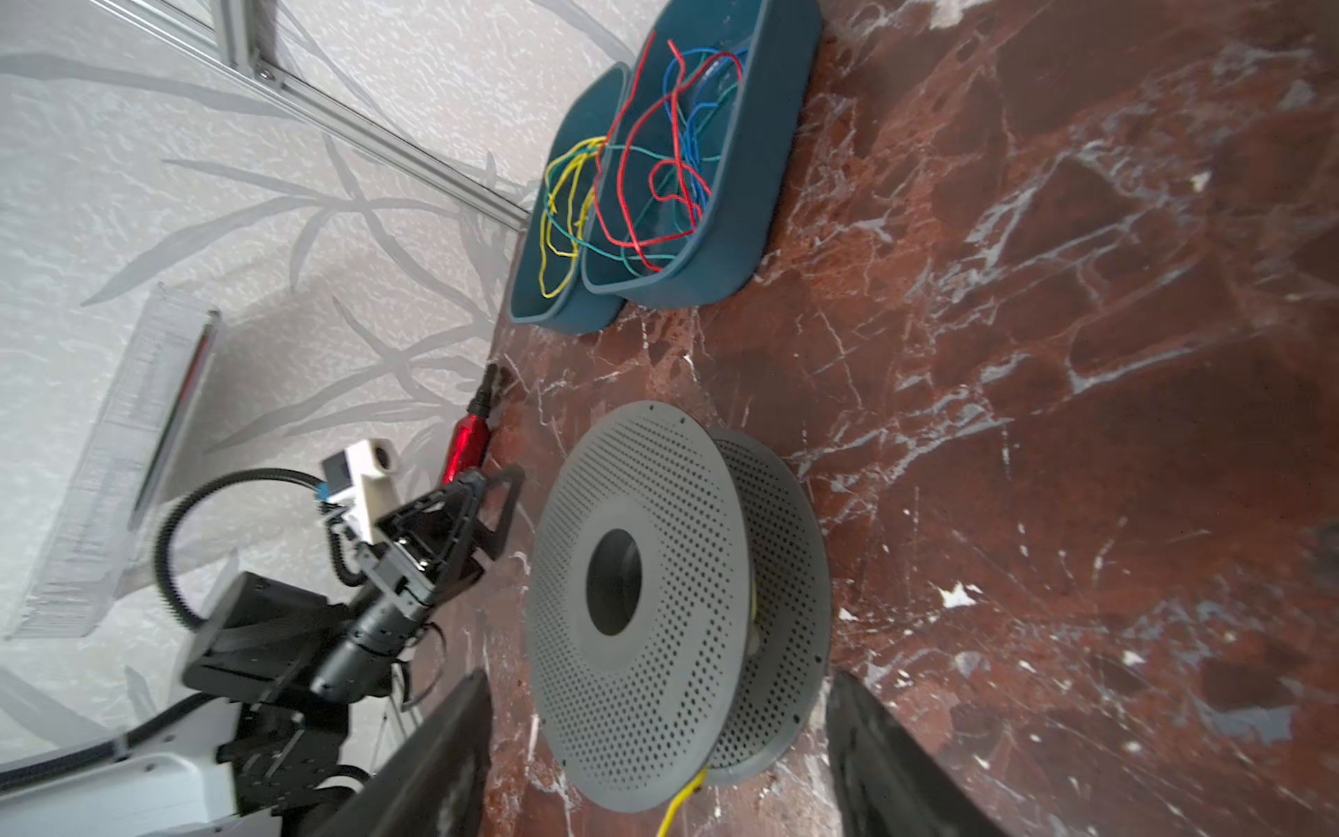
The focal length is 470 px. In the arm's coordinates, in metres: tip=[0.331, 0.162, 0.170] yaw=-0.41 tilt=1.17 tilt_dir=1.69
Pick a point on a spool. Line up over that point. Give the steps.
Spool: at (681, 562)
Where the gripper would land: (956, 674)
Error right in the picture: about -0.088 m
Error up in the picture: about 0.047 m
Picture right, in the arm's axes = (cos(yaw), sin(yaw)) = (cos(-0.41), sin(-0.41)) = (0.917, -0.399)
Picture up, in the arm's axes = (-sin(yaw), cos(yaw)) = (0.399, 0.917)
Move = error right * picture right + error up * picture up = -0.088 * (0.917, -0.399) + 0.047 * (0.399, 0.917) = (-0.062, 0.078) m
New position = tip + move = (0.331, 0.162) + (-0.062, 0.078) = (0.269, 0.240) m
Length of the move = sqrt((-0.062)^2 + 0.078^2) = 0.100 m
Already lined up (within 0.02 m)? 0.100 >= 0.02, so no
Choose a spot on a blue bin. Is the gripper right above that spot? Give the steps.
Blue bin: at (778, 27)
Where the gripper would land: (956, 674)
Error right in the picture: about 0.009 m (measured in the arm's xy plane; from this camera angle, the point appears left of the landing spot)
Error up in the picture: about 0.341 m
Picture right, in the arm's axes = (cos(yaw), sin(yaw)) = (cos(-0.41), sin(-0.41)) = (0.917, -0.399)
Picture up, in the arm's axes = (-sin(yaw), cos(yaw)) = (0.399, 0.917)
Move = error right * picture right + error up * picture up = 0.009 * (0.917, -0.399) + 0.341 * (0.399, 0.917) = (0.144, 0.309) m
New position = tip + move = (0.331, 0.162) + (0.144, 0.309) = (0.475, 0.471) m
Length of the move = sqrt(0.144^2 + 0.309^2) = 0.341 m
Lined up (within 0.02 m)? 0.341 >= 0.02, so no
